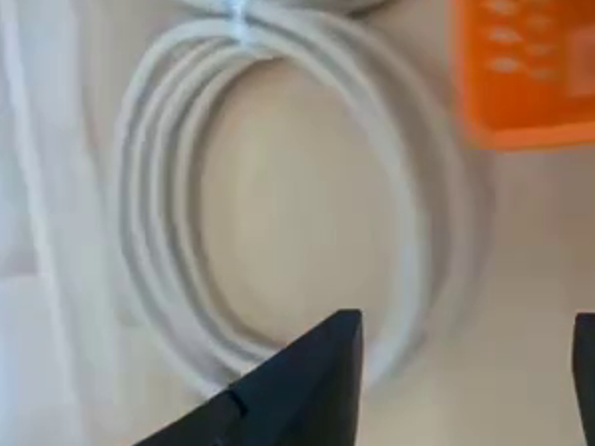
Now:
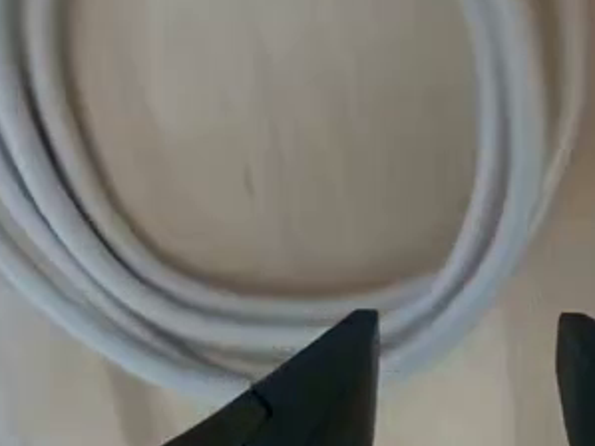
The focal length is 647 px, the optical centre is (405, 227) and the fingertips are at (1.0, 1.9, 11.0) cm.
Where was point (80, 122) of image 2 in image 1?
[195, 229]
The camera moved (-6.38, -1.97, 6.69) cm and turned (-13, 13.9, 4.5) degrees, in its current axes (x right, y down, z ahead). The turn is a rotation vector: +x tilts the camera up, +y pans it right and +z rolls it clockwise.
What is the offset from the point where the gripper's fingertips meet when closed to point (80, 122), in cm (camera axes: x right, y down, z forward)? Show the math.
Match in image 1: (195, 229)
Lens distortion: small
Without the rotation = (195, 229) rotated by (13, -13.9, -4.5) degrees = (-11, 96)
Shift in x = -11 - 80 = -91 px
Pixels from centre = -11 - 405 = -416 px
Depth = (focal length · move right - pixels from centre · move ahead) / shift = (647 · (-6.38) - (-416) · 6.69) / (-91) = (-4127.86 - (-2783.04)) / (-91) = -1344.82 / (-91) = 14.8 cm
Right of the camera = (x - centre x) · depth / focal length = (80 - 405) · 14.8 / 647 = -7.4 cm
Down from the camera = (y - centre y) · depth / focal length = (122 - 227) · 14.8 / 647 = -2.4 cm
From the fingertips = (right, down, depth) - fingertips = (-7.4, -2.4, 14.8) - (1.0, 1.9, 11.0) = (-8.4, -4.3, 3.8) cm
Would the fingertips close on that exact spot? no
